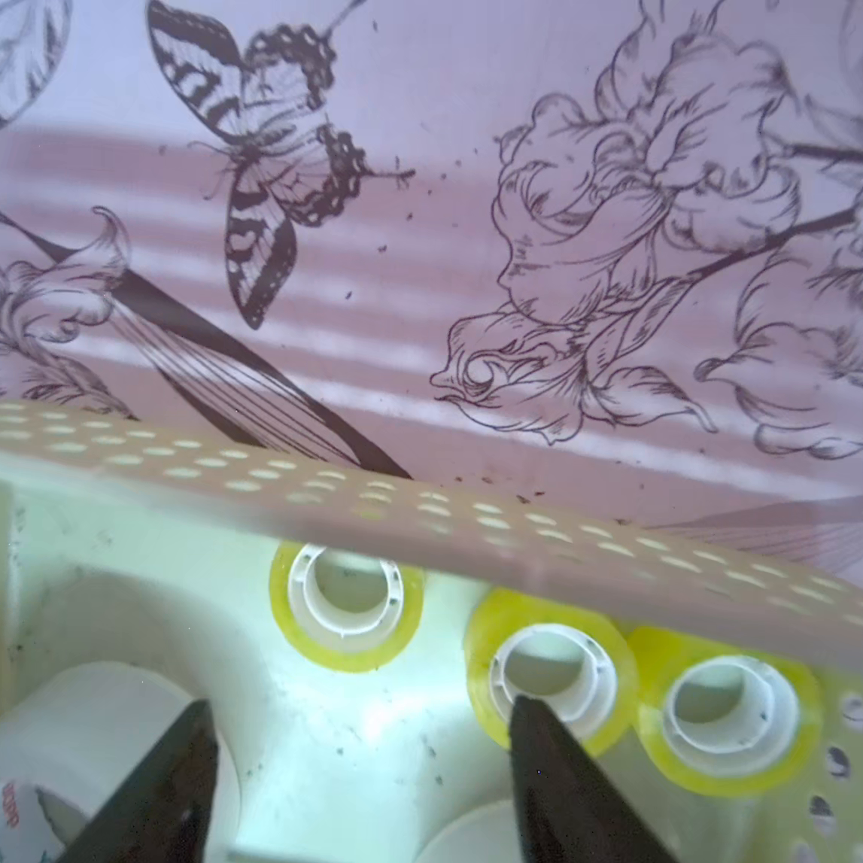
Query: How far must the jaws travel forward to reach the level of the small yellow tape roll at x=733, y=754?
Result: ~33 millimeters
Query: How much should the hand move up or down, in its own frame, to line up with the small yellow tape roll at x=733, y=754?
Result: 54 millimeters down
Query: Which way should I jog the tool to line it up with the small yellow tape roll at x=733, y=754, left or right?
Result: right
